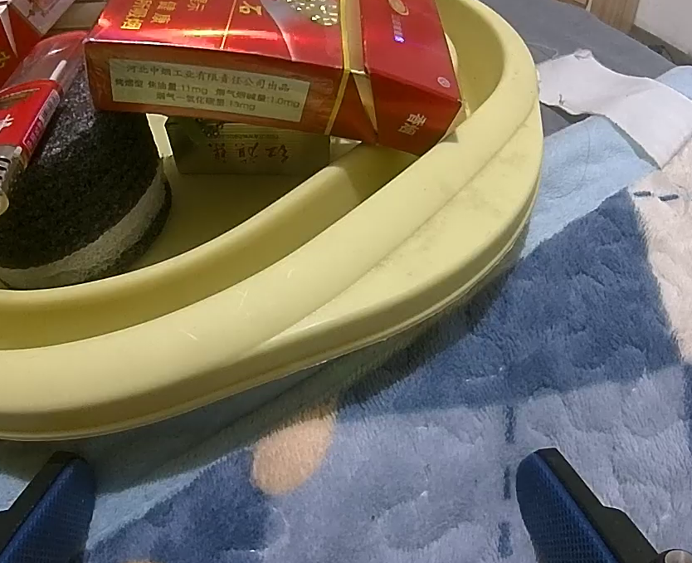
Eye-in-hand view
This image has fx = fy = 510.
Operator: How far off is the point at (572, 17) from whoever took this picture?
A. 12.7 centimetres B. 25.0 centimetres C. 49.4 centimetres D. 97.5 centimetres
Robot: B
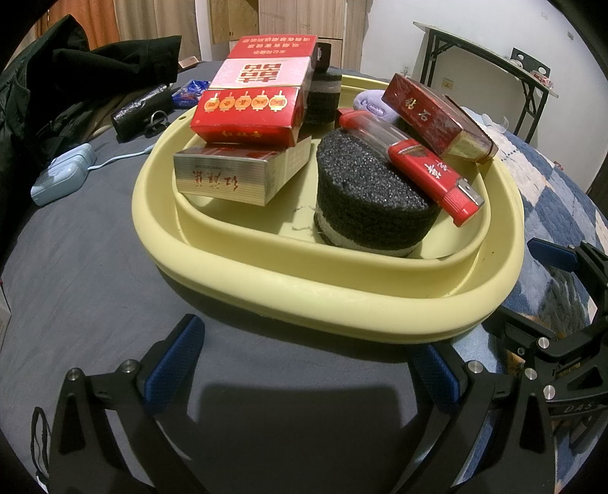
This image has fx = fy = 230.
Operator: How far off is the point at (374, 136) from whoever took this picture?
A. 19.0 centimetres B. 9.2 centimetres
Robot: B
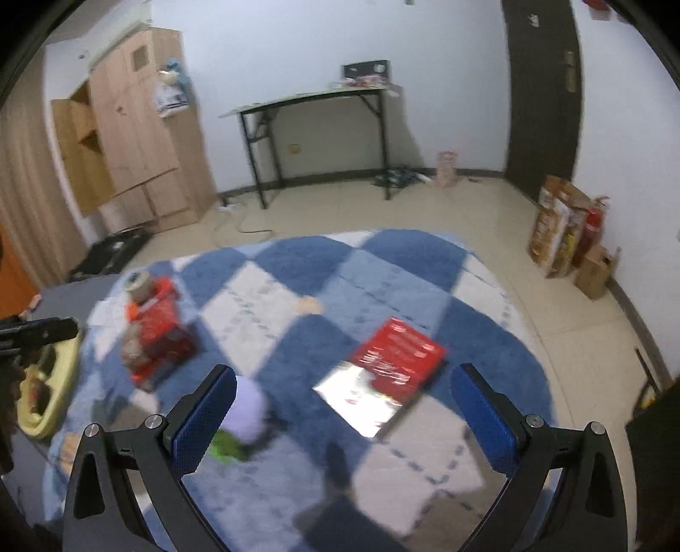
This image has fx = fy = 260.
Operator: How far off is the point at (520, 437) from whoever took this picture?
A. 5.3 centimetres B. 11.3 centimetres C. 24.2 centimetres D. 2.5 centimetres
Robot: A
